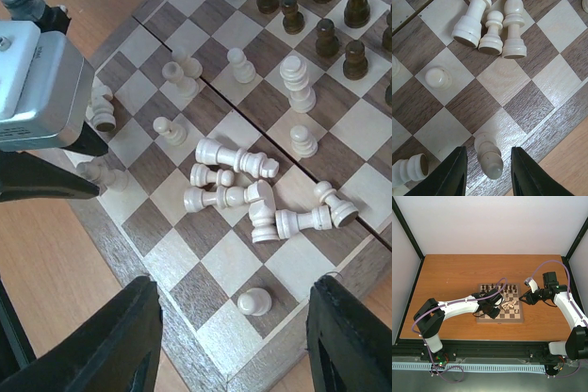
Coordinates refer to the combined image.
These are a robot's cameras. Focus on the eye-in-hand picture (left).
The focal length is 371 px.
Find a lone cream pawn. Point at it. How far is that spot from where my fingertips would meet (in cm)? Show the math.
Where the fingertips would meet: at (233, 295), depth: about 9.5 cm
Lone cream pawn: at (253, 300), depth: about 21.2 cm
Forward = object depth - fingertip depth = 21.2 - 9.5 = 11.7 cm
Right of the fingertips: about 1.3 cm
Down from the fingertips: about 4.4 cm
Straight-line distance = sqrt(forward^2 + right^2 + down^2) = sqrt(11.7^2 + 1.3^2 + 4.4^2) = 12.6 cm
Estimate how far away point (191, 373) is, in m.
0.22
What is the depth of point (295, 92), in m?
0.23
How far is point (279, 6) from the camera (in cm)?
27.6
